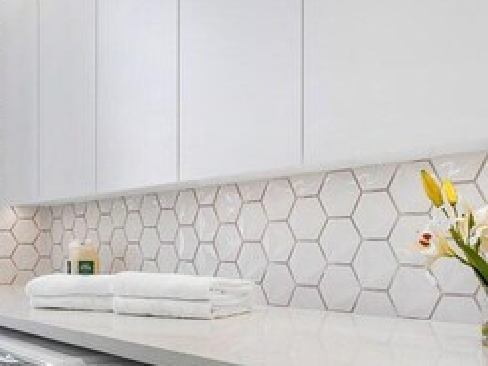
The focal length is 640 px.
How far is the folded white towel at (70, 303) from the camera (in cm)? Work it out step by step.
Edge pixels: (28, 301), (111, 304)
Real size ≈ 24.5 cm
Size in pixels = √((111 - 28)² + (304 - 301)²) = 83 px
Distance from the camera = focal length · real size / size in pixels = 640 · 24.5 / 83 = 188.9 cm
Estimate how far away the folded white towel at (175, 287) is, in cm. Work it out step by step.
Edge pixels: (113, 283), (254, 289)
Real size ≈ 37.8 cm
Size in pixels = √((254 - 113)² + (289 - 283)²) = 141 px
Distance from the camera = focal length · real size / size in pixels = 640 · 37.8 / 141 = 171.6 cm
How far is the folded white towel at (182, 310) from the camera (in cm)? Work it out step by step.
Edge pixels: (112, 308), (249, 308)
Real size ≈ 36.6 cm
Size in pixels = 249 - 112 = 137 px
Distance from the camera = focal length · real size / size in pixels = 640 · 36.6 / 137 = 171.0 cm
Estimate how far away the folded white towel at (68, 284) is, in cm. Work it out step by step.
Edge pixels: (25, 285), (112, 286)
Real size ≈ 25.6 cm
Size in pixels = √((112 - 25)² + (286 - 285)²) = 87 px
Distance from the camera = focal length · real size / size in pixels = 640 · 25.6 / 87 = 188.3 cm
